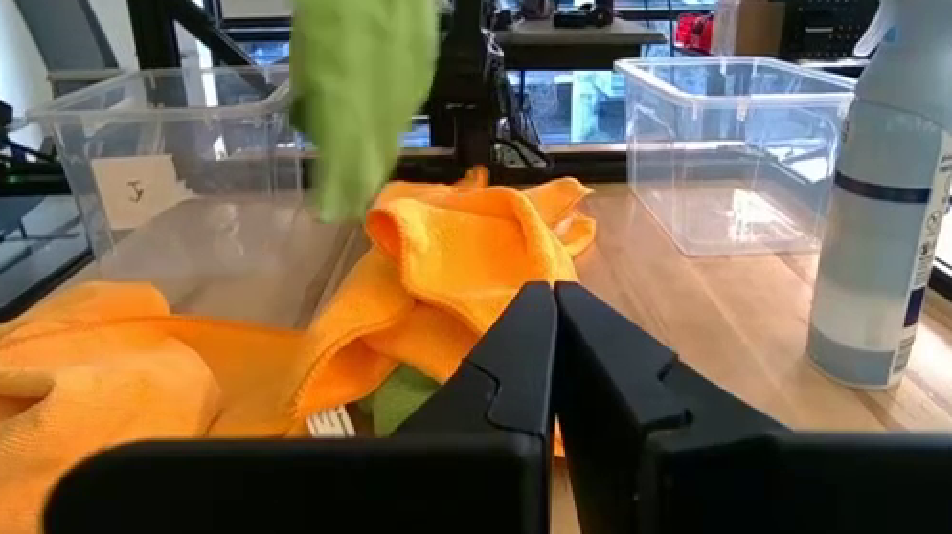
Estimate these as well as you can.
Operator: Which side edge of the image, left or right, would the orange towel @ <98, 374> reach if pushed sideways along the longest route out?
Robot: right
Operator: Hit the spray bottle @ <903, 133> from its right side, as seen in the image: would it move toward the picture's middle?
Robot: yes
